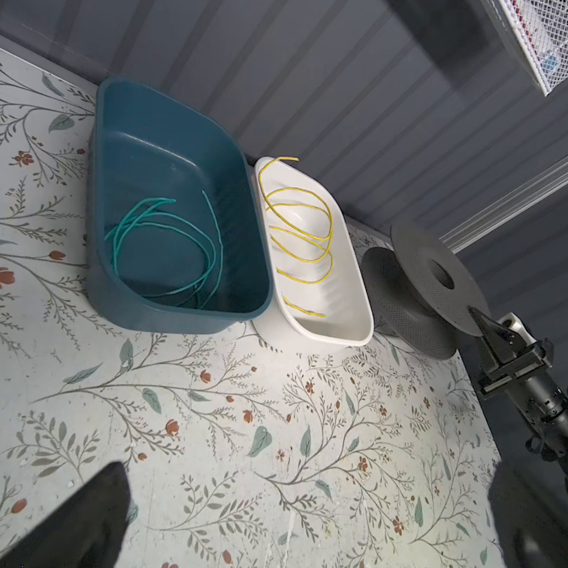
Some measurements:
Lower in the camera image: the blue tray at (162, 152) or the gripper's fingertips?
the gripper's fingertips
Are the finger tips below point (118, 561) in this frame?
no
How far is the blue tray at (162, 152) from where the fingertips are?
42.5 cm
